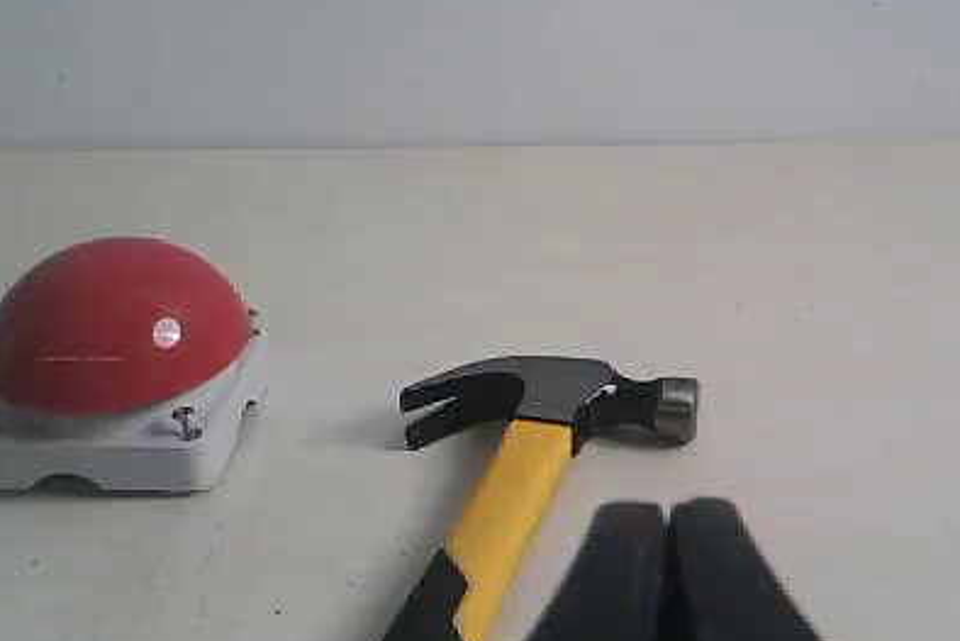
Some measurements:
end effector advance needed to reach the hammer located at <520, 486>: 0.25 metres
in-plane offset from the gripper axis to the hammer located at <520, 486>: Left by 0.04 metres; down by 0.14 metres
